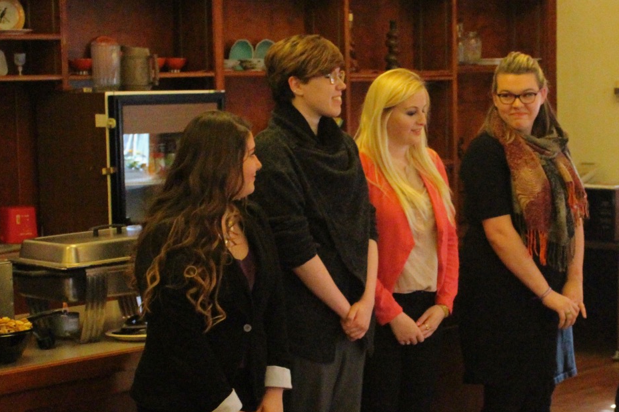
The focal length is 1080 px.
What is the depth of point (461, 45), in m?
6.293
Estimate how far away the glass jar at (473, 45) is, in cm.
631.6
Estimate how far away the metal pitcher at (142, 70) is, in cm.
482.8
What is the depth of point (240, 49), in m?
5.348
